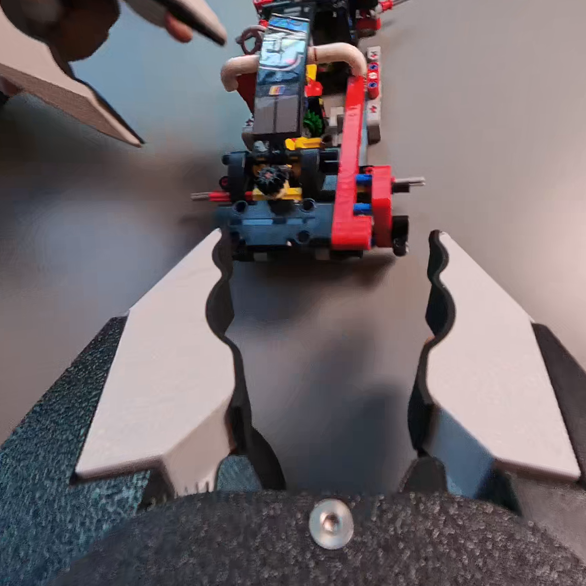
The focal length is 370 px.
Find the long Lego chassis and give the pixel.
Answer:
(309,129)

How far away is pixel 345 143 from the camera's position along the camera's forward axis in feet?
0.546

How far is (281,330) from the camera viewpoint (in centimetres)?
19.6

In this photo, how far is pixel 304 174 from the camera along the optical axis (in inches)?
6.45

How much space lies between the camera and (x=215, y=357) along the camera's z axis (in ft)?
0.272

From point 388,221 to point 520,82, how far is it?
151mm

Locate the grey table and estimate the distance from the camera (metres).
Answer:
(561,157), 0.183 metres

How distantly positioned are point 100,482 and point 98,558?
1.4cm

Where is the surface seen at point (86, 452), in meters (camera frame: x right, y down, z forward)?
(-0.033, 0.026, 0.068)

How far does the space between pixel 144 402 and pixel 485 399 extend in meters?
0.064

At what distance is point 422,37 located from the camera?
244mm

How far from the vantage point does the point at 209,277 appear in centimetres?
10.6

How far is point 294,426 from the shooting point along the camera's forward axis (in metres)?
0.177

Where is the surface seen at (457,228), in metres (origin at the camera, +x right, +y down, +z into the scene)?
(0.089, -0.035, 0.187)

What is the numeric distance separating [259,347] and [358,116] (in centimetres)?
12.6

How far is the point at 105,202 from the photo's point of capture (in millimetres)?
269
